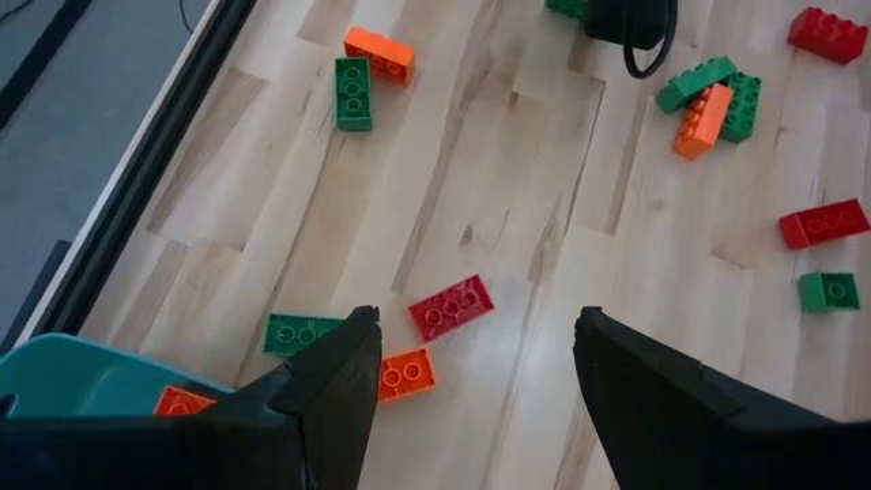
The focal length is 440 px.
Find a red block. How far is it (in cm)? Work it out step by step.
Location: (460, 304)
Edges: (418, 324), (485, 291)
Apparent size = sqrt((485 - 418)^2 + (324 - 291)^2) = 75 px
Physical size ≈ 6.1 cm
Depth = focal length * physical size / apparent size = 440 * 6.1 / 75 = 35.8 cm
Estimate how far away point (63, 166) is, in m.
1.257
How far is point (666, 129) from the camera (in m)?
0.429
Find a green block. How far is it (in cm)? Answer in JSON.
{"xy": [685, 87], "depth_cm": 40.5}
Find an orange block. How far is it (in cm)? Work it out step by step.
Location: (391, 55)
Edges: (345, 41), (414, 69)
Apparent size = sqrt((414 - 345)^2 + (69 - 41)^2) = 74 px
Physical size ≈ 6.7 cm
Depth = focal length * physical size / apparent size = 440 * 6.7 / 74 = 39.8 cm
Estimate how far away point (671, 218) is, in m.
0.406
